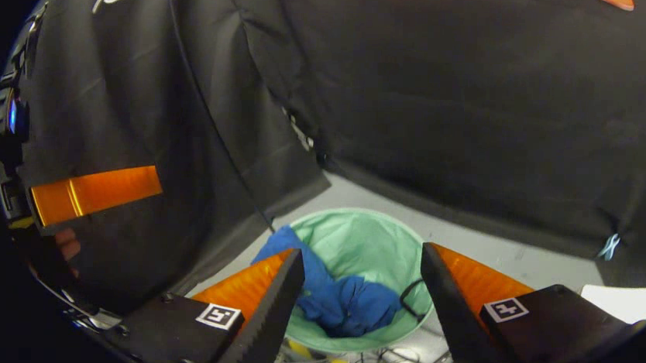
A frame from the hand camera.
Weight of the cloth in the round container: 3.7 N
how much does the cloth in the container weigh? The cloth weighs 3.7 N.
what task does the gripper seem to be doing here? It looks like it's handling cloth at a round bin, either putting it in or taking it out.
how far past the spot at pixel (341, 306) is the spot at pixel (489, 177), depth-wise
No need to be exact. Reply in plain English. Relative to the camera, the spot at pixel (489, 177) is deeper than the spot at pixel (341, 306) by 13 cm.
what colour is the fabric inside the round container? The fabric is blue.
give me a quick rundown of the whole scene A gripper with black and orange fingers and square printed markers is over a round, light green container with blue cloth in it. Black sheeting hangs around a pale grey surface, and another orange-tipped device is at the left with part of a hand near it.
